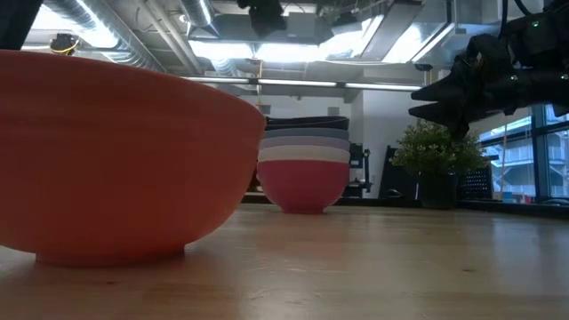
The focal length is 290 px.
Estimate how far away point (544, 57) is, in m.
0.419
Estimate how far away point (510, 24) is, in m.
0.442
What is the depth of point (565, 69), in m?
0.402
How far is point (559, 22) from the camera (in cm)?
42.0
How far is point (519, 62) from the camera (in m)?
0.455
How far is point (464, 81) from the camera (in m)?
0.409
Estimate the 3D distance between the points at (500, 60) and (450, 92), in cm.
7.1
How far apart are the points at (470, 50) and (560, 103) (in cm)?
15.8
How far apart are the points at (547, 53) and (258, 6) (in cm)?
44.5
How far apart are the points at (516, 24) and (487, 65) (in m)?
0.145
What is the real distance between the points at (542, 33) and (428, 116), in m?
0.183
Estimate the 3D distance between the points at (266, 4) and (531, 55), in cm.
39.6
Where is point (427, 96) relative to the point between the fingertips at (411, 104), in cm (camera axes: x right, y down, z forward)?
1.1, -0.6, -3.1
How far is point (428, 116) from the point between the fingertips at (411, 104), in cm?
3.6
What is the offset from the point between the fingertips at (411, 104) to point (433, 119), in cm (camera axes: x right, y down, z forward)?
3.7, 2.4, 0.3
